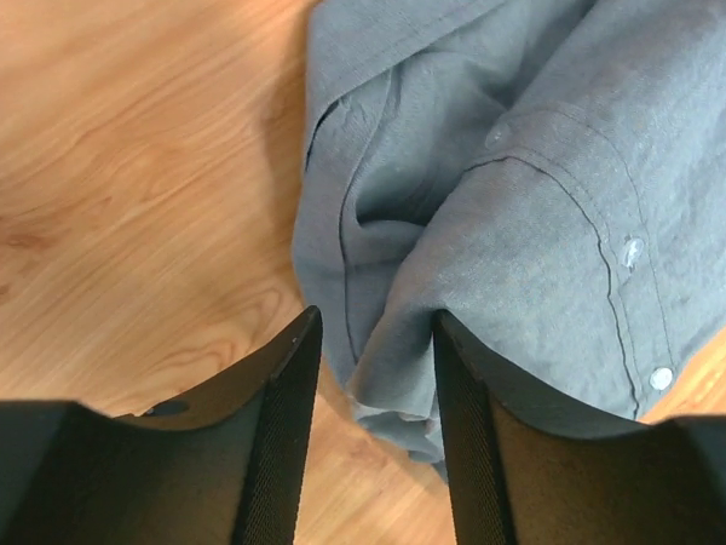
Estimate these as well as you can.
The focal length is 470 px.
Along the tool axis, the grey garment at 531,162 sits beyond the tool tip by 46 millimeters.
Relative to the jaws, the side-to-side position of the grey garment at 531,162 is 52 millimeters right.
